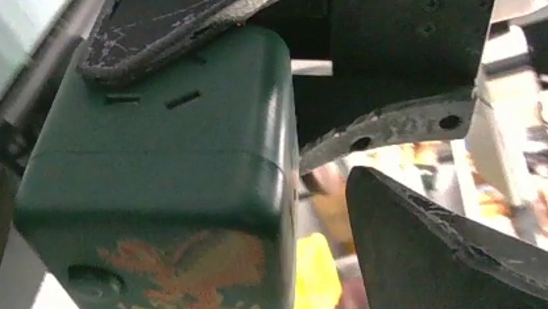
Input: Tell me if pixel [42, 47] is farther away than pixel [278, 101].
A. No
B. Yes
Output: B
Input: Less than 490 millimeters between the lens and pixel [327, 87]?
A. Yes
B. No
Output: A
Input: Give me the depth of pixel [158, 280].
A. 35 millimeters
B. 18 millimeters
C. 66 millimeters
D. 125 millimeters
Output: D
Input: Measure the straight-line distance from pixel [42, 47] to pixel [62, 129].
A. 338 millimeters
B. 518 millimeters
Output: B
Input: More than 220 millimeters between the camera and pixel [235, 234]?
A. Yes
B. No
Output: B
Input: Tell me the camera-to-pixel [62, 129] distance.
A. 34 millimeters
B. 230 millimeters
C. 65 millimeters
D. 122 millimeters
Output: D
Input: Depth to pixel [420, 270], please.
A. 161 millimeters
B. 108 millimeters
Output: B
